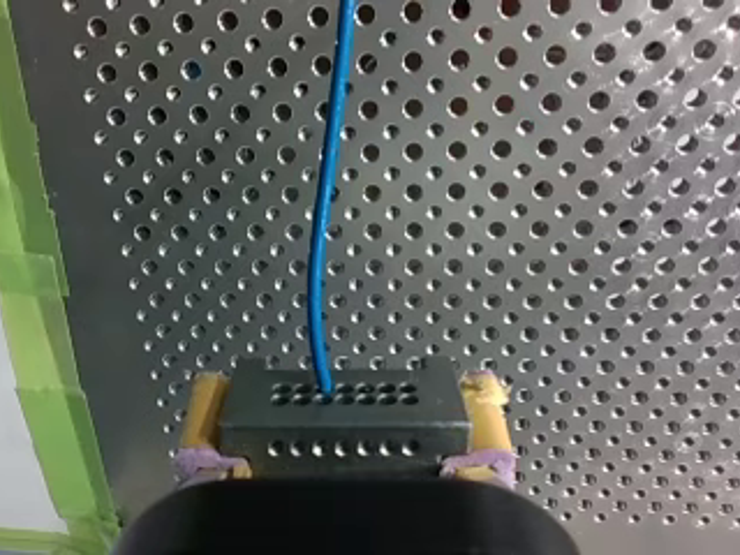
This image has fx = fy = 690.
How far does the black connector block at (343, 431) lie from the point of view of this shot? Answer in a sentence.
=> The black connector block at (343, 431) lies at roughly 10.8 centimeters from the camera.
At what distance from the camera does the surface at (456, 426) appear? Answer in a sentence.
=> The surface at (456, 426) appears at a camera distance of 10.8 centimeters.
Is the surface at (95, 146) set back farther from the camera than the surface at (176, 408)?
=> no
